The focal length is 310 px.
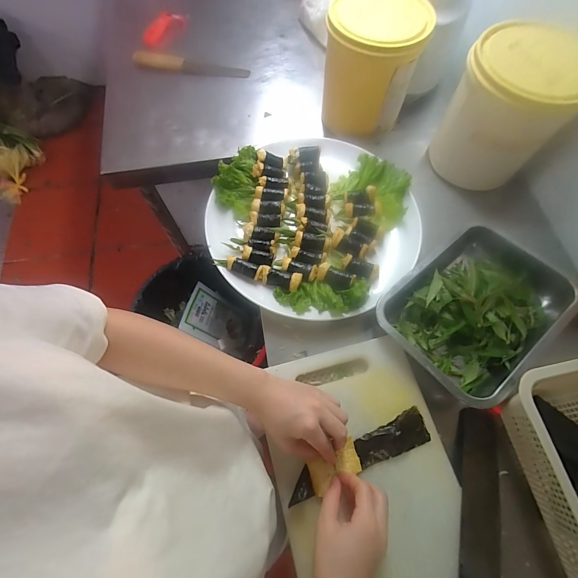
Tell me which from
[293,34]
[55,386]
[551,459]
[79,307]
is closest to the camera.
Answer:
[55,386]

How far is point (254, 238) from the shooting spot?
492mm

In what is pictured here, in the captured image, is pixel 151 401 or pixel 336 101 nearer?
pixel 151 401

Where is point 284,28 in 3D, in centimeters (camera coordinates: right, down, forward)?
(-1.2, -65.7, 78.1)

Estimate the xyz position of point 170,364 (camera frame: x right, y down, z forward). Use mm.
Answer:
(-132, 84, 346)

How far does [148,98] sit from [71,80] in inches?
55.43

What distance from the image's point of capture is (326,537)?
1.017 ft

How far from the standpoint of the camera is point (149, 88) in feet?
2.225

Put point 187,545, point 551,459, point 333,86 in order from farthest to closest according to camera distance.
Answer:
1. point 333,86
2. point 551,459
3. point 187,545

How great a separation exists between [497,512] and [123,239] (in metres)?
1.668

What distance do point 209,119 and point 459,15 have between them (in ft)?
1.642

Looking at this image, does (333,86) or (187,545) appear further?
(333,86)

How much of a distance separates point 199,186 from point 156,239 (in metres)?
0.881

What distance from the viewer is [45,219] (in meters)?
1.491

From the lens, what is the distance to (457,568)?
1.128 ft

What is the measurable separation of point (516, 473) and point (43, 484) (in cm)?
51.4

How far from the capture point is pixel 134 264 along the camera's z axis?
1523 mm

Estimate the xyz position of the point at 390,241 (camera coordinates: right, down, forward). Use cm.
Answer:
(16.8, -7.9, 51.3)

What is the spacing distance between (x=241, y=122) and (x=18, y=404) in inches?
26.55

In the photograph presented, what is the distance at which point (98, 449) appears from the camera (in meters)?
0.191

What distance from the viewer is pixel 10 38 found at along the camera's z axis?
52.14 inches

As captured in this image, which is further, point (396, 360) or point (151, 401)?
point (396, 360)

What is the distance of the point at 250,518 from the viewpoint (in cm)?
29.7
